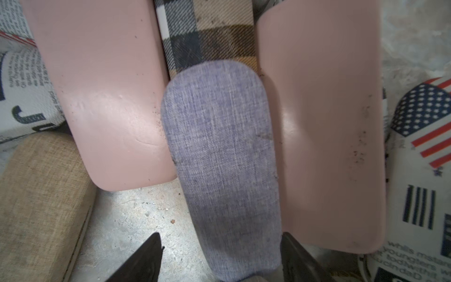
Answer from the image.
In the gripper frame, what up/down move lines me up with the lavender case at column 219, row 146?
5.1 cm up
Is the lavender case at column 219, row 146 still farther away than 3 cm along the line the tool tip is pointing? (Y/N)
N
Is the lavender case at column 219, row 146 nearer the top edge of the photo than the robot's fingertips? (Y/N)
Y
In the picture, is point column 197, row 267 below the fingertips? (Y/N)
Y
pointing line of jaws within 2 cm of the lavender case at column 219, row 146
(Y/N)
N
